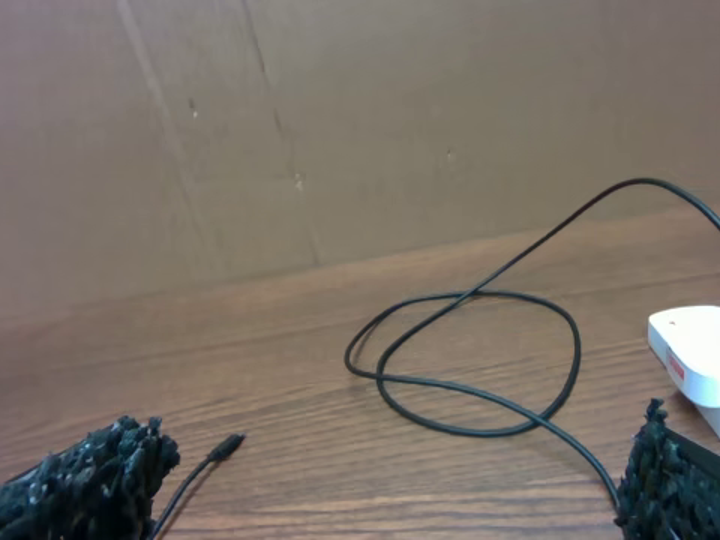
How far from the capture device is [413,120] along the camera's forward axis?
0.574m

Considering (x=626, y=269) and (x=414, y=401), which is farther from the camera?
(x=626, y=269)

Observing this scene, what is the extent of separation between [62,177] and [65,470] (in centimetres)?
69.6

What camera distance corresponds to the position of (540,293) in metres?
0.469

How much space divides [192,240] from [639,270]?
0.548 m

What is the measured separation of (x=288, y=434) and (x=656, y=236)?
1.431 ft

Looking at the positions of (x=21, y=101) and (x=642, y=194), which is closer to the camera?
(x=642, y=194)

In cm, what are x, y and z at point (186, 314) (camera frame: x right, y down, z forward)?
(-21.6, 5.6, 63.1)

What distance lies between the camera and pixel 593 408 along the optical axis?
322 mm

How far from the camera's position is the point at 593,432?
0.305m

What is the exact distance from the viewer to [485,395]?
13.55 inches

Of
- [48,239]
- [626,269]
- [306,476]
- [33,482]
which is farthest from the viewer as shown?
[48,239]

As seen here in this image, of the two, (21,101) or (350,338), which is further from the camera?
(21,101)

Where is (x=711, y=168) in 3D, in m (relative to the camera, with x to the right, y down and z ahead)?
(0.424, -0.122, 0.550)

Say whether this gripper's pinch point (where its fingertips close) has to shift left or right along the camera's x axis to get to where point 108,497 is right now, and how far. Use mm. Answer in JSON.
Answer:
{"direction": "left", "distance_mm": 48}

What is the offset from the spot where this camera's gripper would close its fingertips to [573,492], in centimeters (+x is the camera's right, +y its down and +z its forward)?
(11.7, 9.5, 17.8)

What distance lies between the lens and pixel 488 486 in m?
0.291

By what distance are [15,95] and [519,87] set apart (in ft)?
1.989

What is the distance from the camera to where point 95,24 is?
0.575m

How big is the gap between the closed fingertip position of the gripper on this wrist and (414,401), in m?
0.293

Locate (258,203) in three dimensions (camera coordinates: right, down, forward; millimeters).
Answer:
(-129, -86, 642)

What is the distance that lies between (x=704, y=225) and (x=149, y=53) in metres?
0.660

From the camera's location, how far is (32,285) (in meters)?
0.740

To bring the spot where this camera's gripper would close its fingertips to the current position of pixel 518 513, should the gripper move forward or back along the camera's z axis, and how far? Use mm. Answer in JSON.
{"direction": "forward", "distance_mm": 176}

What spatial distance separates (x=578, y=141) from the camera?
0.558 meters

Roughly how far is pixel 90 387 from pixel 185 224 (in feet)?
0.779

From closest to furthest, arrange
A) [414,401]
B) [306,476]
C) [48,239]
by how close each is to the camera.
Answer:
[306,476]
[414,401]
[48,239]
